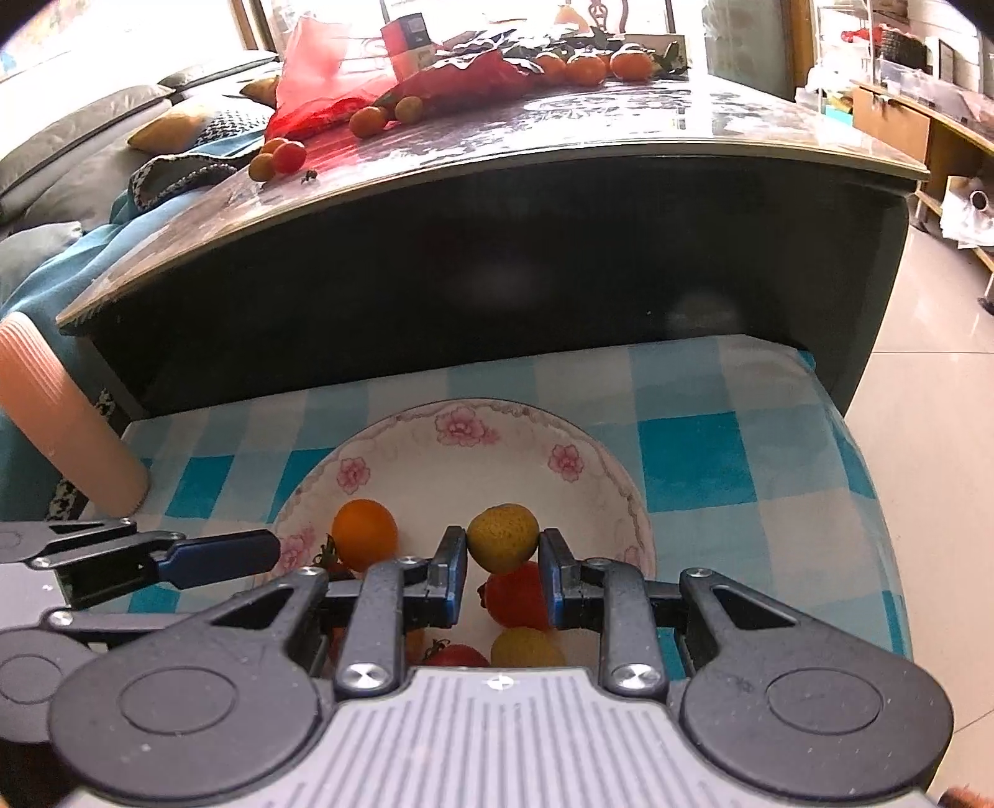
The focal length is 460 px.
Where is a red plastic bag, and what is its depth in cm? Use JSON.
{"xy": [336, 74], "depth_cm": 47.1}
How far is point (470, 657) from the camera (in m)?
0.160
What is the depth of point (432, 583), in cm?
10.1
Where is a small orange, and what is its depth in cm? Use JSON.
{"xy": [364, 528], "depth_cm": 20.1}
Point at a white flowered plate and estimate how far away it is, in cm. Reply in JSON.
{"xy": [443, 461], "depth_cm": 24.2}
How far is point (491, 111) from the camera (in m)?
0.296
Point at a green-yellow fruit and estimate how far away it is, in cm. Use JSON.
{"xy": [502, 537], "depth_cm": 13.6}
